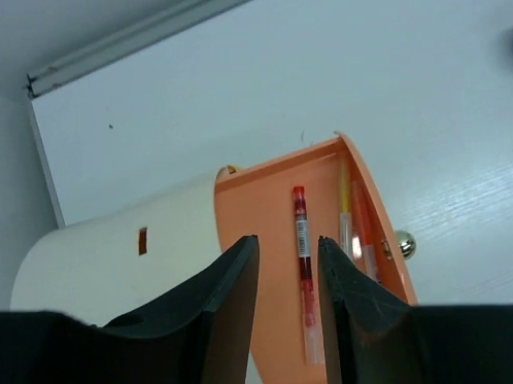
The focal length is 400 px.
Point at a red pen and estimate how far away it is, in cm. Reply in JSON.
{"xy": [311, 329], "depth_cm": 31.1}
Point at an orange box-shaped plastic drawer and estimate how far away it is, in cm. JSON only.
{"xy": [253, 202], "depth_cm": 33.3}
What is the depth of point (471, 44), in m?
0.515
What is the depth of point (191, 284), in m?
0.097
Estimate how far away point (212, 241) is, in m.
0.264
